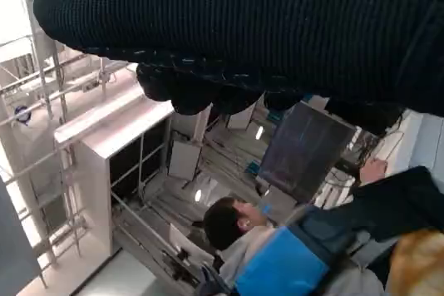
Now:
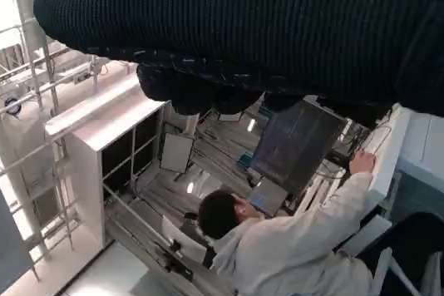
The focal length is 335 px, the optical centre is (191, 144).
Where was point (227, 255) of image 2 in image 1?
[234, 264]
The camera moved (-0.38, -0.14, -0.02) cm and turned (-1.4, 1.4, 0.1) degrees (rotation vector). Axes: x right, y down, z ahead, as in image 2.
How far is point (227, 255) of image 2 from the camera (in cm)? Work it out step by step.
In image 1: (234, 264)
Lens distortion: small
Without the rotation = (234, 264) rotated by (1.4, -1.4, -0.1) degrees = (226, 254)
Shift in x = 226 - 227 = -1 px, too small to triangulate
Estimated depth ~ 109.8 cm
